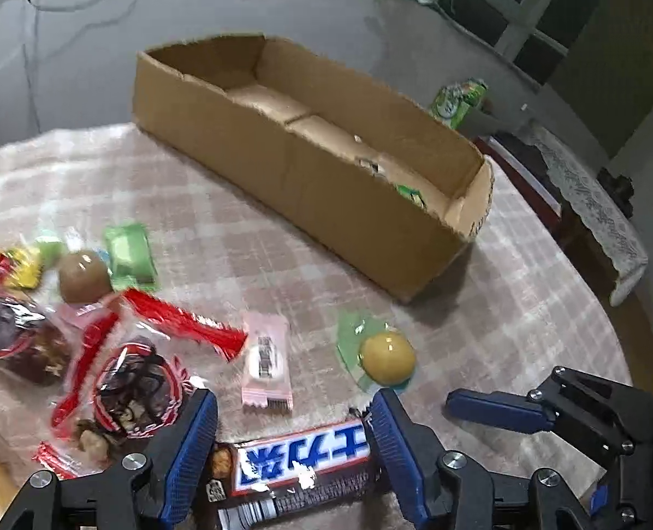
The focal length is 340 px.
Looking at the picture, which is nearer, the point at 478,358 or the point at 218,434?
the point at 218,434

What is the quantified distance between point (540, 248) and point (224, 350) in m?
0.393

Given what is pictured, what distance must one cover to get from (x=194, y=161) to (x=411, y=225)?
5.97 inches

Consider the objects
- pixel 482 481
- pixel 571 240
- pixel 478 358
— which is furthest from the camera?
pixel 571 240

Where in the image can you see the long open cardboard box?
(302, 165)

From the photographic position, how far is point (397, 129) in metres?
0.297

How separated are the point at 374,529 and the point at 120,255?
0.571ft

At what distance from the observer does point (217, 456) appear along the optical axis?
9.8cm

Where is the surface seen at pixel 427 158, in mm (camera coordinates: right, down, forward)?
(96, -102, 297)

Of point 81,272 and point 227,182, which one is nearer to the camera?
point 81,272

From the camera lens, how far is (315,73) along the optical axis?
29.9 centimetres

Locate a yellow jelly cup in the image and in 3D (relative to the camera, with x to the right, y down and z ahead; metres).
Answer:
[387, 358], at (0.030, 0.044, 0.155)

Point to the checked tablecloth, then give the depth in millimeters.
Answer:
(248, 252), 182 millimeters

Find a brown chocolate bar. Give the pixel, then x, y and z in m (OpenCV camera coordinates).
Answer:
(297, 470), at (-0.009, 0.071, 0.101)

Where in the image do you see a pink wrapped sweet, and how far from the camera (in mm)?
(267,364), 144 mm

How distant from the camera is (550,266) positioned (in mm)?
343

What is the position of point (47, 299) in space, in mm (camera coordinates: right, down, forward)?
(-131, 12, 118)

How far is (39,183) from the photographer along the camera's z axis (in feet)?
0.501

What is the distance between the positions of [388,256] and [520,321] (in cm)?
14.8

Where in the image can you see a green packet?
(458, 99)

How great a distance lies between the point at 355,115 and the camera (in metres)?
0.306

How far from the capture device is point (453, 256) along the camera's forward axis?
16.5cm

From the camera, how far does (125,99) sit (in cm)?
50.1
